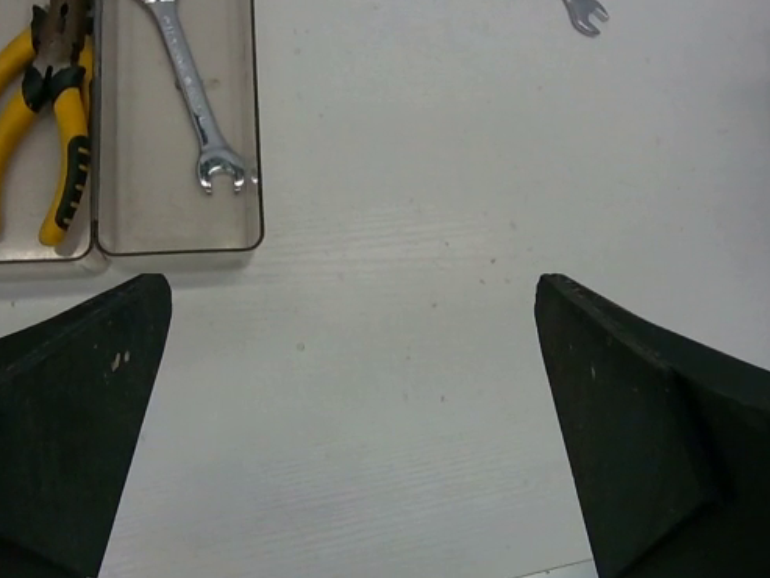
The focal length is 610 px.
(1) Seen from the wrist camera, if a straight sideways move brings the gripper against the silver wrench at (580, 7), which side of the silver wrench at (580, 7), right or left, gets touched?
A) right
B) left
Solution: B)
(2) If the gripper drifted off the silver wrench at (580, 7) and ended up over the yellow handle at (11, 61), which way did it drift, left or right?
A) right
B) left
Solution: B)
